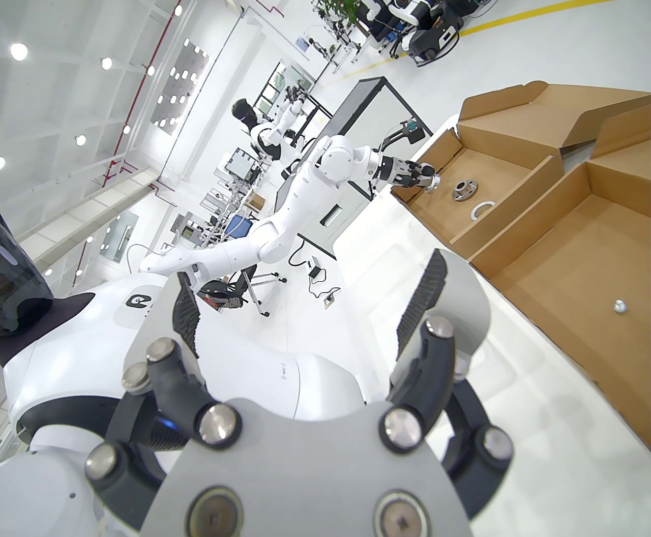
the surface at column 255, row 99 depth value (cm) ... 521
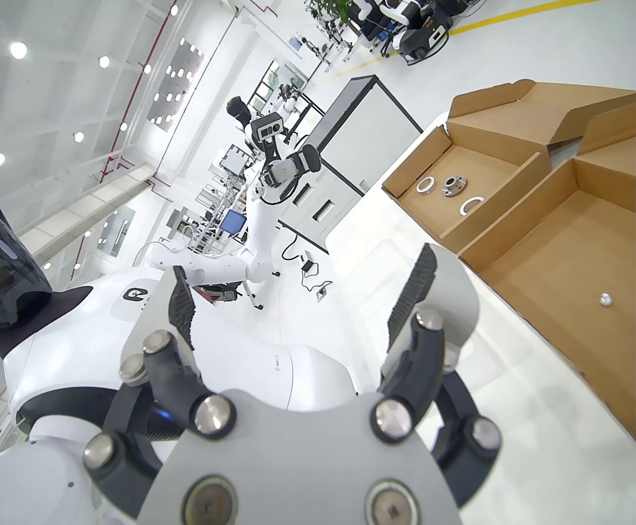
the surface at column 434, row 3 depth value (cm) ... 239
